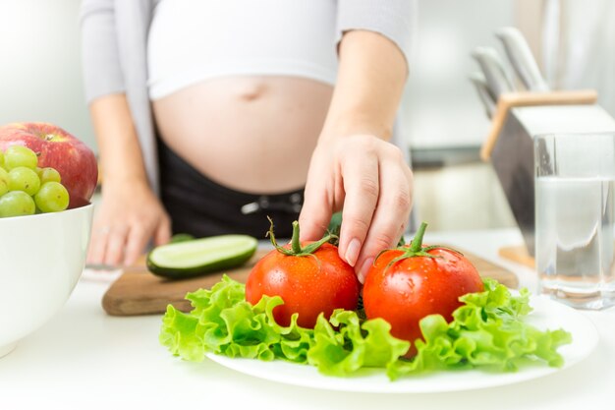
In the real world, the longest dimension of the wooden cutting board is about 34cm.
Of the curly lettuce and the cucumber slice at (x=200, y=256), the more remote from the camera is the cucumber slice.
The red tomato at (x=418, y=286) is at a depth of 61cm.
The span of the white plate along its longest direction is 23cm.
Physically, the curly lettuce is about 25cm in length.
The true width of the cucumber slice at (x=200, y=256) is 3cm.
Width-wise, the red tomato at (x=418, y=286) comes in at 7cm.
